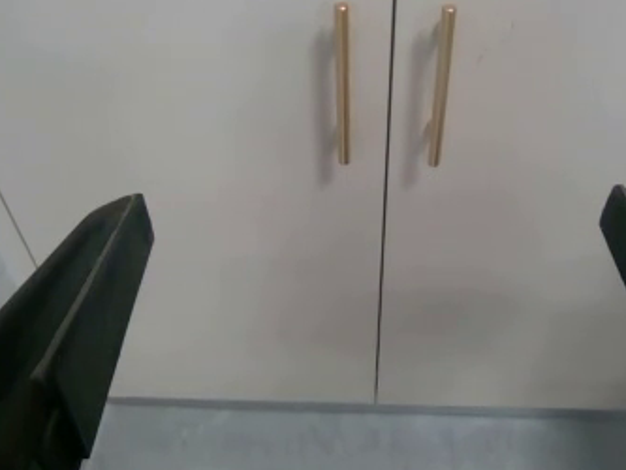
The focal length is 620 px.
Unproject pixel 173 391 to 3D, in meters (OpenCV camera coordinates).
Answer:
(-0.193, 0.219, 0.867)

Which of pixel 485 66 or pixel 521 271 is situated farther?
pixel 521 271

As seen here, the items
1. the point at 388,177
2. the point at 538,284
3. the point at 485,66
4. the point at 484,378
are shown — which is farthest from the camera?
the point at 484,378

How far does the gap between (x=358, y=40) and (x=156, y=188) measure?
0.251m

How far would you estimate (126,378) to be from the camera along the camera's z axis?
854 mm

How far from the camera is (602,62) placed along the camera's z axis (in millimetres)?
484

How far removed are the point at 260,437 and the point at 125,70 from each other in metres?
0.613

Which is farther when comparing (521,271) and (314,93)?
(521,271)

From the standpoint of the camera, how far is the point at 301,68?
50.8 centimetres

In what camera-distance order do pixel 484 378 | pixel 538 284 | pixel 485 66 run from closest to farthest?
pixel 485 66 < pixel 538 284 < pixel 484 378

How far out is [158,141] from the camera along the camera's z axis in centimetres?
57.1

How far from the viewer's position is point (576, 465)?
34.99 inches

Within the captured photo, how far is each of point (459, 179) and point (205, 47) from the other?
0.841 ft

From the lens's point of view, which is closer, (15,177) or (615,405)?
(15,177)

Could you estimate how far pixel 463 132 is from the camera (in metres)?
0.541

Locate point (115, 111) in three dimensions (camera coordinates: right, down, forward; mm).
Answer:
(-174, -108, 553)

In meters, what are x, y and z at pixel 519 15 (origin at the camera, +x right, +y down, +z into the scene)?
(0.156, -0.165, 0.461)

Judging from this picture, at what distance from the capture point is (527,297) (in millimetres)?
695

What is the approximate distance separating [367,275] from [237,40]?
0.299 metres

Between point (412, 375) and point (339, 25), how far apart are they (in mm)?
509

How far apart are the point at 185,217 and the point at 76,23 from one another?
21.4 centimetres

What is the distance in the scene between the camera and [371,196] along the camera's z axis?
0.601 metres

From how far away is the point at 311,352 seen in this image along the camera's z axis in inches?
31.16
